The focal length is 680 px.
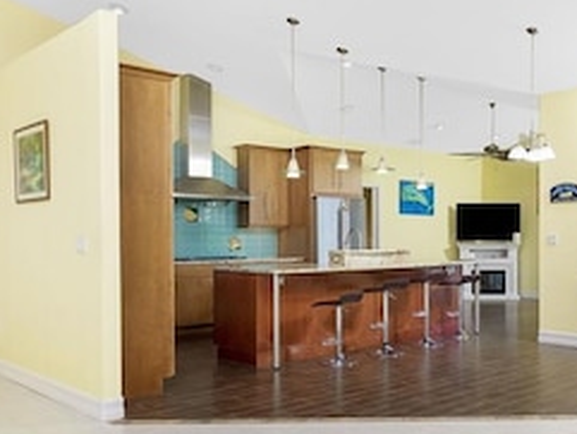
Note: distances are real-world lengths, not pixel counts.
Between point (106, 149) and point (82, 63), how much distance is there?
66cm

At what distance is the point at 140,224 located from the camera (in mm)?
5181

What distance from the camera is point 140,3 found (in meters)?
7.35

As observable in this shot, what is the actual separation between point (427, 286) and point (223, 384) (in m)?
2.62

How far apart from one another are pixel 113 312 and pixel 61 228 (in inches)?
35.0

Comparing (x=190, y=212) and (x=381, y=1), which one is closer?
(x=381, y=1)

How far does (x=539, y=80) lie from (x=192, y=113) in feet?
13.6

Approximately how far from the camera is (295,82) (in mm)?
8320

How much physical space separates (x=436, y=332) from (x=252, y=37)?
12.5 ft

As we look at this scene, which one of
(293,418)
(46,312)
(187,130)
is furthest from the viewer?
(187,130)

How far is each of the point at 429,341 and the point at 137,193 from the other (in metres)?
3.66

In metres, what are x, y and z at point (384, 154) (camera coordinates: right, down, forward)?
(1.63, -1.02, 11.22)

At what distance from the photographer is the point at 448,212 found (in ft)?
39.7

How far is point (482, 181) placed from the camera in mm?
12555

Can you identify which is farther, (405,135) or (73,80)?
(405,135)

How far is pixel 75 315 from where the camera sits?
5.08m

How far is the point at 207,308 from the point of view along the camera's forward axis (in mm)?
8570

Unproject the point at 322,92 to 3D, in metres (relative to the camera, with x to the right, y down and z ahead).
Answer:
(0.48, -1.56, 8.71)

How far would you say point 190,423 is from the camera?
4.45m

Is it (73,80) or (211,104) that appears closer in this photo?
(73,80)

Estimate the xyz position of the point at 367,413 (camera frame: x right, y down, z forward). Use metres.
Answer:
(0.54, 1.29, 4.44)

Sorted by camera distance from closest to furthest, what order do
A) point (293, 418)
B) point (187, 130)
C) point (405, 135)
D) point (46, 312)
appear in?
point (293, 418), point (46, 312), point (187, 130), point (405, 135)

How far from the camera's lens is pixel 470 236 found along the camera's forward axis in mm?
11867
